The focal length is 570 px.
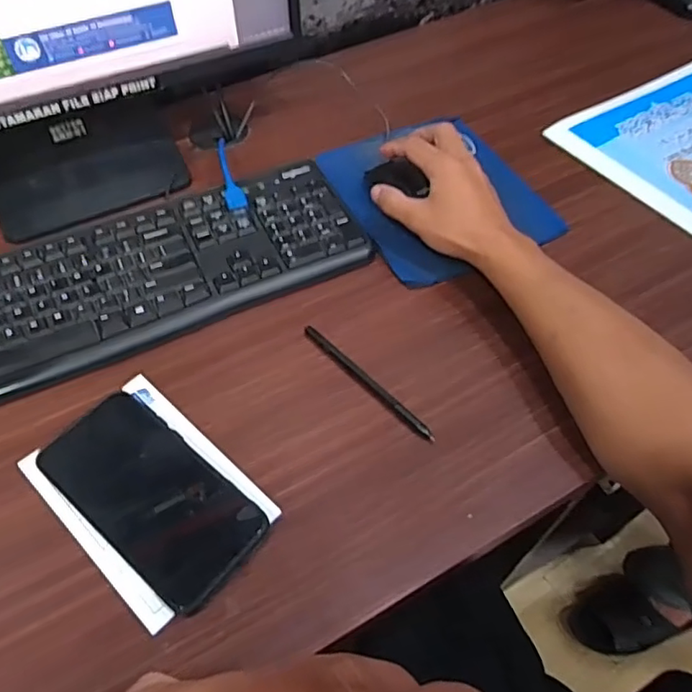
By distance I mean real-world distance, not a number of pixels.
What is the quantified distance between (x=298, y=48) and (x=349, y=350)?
1.612 ft

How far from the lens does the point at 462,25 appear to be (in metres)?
0.752

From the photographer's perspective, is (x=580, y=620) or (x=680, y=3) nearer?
(x=680, y=3)

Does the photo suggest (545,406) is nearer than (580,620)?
Yes

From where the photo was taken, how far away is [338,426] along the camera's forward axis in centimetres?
42.8

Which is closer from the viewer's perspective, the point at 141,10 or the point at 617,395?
the point at 617,395

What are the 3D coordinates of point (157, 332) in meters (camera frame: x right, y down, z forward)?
(-0.155, -0.011, 0.467)

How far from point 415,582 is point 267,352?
8.24 inches

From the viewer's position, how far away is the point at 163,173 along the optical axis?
0.593 meters

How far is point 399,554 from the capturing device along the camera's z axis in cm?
37.0

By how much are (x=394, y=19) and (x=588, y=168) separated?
1.236ft

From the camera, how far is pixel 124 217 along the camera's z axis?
0.534 metres

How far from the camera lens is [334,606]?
13.62 inches

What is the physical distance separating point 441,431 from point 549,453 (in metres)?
0.078

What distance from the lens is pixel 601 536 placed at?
44.70 inches

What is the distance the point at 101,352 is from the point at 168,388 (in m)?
0.066

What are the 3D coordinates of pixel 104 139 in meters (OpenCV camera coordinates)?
(-0.261, -0.222, 0.622)

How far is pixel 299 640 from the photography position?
13.06 inches

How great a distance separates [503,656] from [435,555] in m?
0.291

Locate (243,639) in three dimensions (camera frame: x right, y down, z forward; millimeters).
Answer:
(-61, 176, 334)

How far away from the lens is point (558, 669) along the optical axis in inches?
41.01

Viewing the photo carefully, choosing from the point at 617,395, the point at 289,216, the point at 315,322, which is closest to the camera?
the point at 617,395

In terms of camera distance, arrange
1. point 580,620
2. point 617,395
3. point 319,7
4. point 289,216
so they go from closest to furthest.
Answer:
point 617,395 < point 289,216 < point 319,7 < point 580,620
